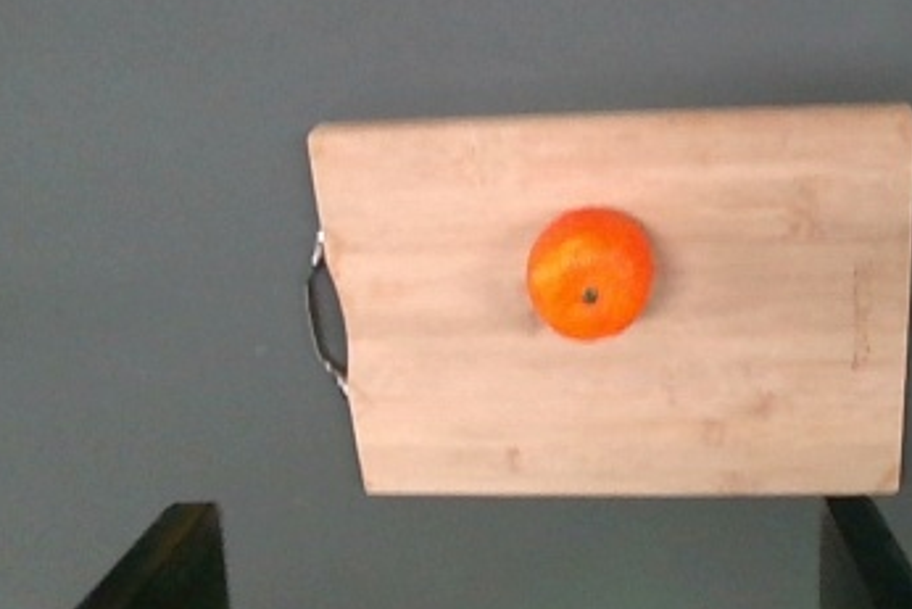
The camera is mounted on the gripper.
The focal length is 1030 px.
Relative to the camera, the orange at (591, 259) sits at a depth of 52 cm.
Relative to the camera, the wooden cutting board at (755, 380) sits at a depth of 59 cm.
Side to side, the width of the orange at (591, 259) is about 6 cm.
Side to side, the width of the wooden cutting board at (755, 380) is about 32 cm.
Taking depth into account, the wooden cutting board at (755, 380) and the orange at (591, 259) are 14 cm apart.
